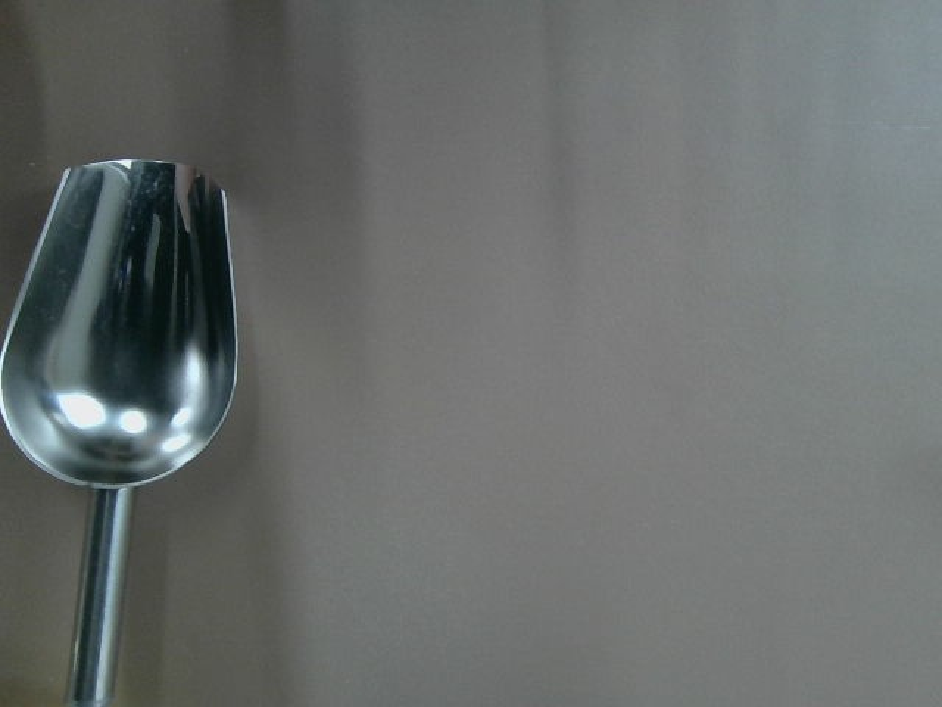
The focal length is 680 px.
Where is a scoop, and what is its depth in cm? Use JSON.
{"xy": [118, 324], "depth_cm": 28.9}
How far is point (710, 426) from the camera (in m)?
0.354
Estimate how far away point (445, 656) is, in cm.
35.3
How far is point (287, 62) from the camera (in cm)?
31.7
